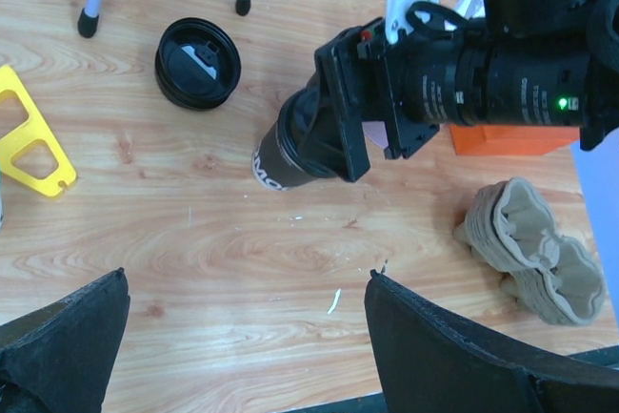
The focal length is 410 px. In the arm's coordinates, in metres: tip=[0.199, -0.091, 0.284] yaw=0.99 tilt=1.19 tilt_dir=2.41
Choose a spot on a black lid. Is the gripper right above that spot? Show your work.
Black lid: at (196, 52)
Going straight down, the gripper lands at: (144, 320)
Error right in the image: about 0.028 m
Error up in the image: about 0.285 m
Image right, in the arm's axes = (cos(yaw), sin(yaw)) = (cos(0.99), sin(0.99)) = (0.549, 0.836)
Image up, in the arm's axes = (-sin(yaw), cos(yaw)) = (-0.836, 0.549)
Move = error right * image right + error up * image up = 0.028 * (0.549, 0.836) + 0.285 * (-0.836, 0.549) = (-0.223, 0.180) m
Target = tip + move = (0.199, -0.091) + (-0.223, 0.180) = (-0.024, 0.089) m
Distance to move = sqrt((-0.223)^2 + 0.180^2) = 0.287 m
Lined up (within 0.02 m)? 0.287 >= 0.02, so no
